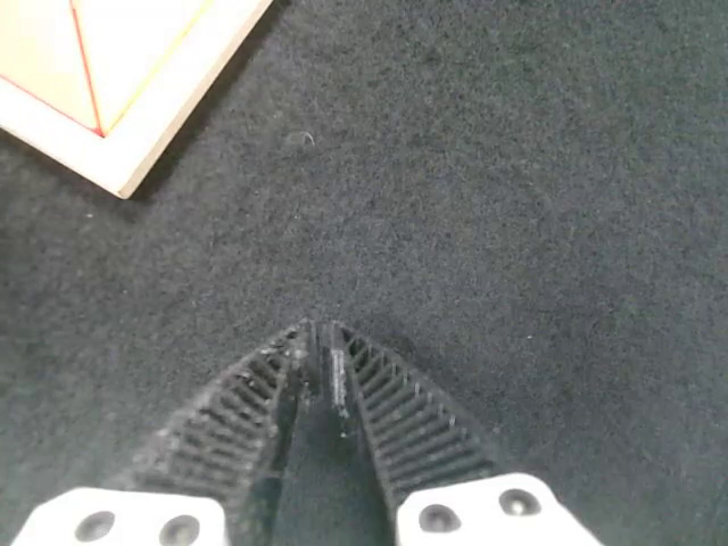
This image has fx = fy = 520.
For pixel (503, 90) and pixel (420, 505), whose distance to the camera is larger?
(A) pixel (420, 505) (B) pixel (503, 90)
B
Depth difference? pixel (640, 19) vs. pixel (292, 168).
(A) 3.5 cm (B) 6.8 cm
A
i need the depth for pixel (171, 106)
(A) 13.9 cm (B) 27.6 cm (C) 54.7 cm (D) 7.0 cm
A
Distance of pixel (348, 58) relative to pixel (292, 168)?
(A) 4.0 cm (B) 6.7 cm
A
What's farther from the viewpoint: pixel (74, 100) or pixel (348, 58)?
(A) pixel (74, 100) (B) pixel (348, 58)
B
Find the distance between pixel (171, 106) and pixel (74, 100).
2.3 cm.
